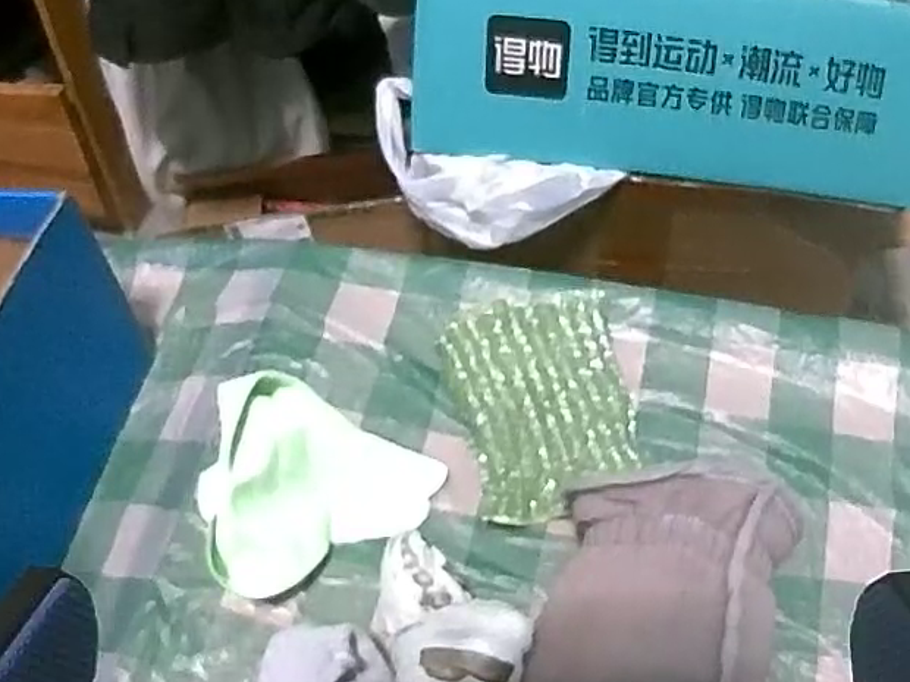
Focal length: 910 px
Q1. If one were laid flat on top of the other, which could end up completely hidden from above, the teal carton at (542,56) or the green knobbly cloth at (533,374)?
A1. the green knobbly cloth

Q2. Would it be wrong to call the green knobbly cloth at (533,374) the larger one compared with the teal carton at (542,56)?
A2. yes

